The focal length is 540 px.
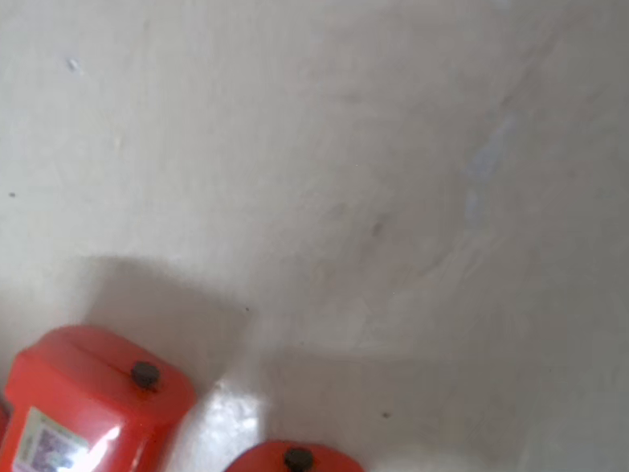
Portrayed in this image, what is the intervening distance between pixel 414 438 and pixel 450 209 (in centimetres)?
4.8

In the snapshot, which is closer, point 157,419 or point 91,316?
point 157,419

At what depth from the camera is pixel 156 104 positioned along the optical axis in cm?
11.8

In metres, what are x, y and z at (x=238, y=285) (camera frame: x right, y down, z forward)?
(-0.018, 0.011, 0.123)

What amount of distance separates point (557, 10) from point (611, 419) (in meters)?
0.07

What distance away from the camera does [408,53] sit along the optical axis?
0.367 feet

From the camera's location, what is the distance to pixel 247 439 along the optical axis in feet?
0.42

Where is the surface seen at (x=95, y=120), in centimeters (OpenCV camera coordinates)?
(-5.1, -2.5, 12.0)

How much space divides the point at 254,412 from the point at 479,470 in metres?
0.05

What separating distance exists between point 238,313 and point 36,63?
0.236ft

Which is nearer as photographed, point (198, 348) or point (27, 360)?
point (27, 360)

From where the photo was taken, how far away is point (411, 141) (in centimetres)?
11.4

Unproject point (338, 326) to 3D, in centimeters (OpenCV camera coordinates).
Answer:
(0.4, 1.9, 12.2)

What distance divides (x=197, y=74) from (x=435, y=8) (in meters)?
0.05

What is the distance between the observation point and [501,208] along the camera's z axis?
0.376 ft

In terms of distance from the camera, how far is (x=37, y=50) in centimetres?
11.9

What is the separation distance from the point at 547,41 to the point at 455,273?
1.68 inches

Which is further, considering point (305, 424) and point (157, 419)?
point (305, 424)

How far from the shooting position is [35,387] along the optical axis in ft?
0.33

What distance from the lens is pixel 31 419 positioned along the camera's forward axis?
0.10 m

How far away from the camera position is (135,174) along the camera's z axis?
0.12 m
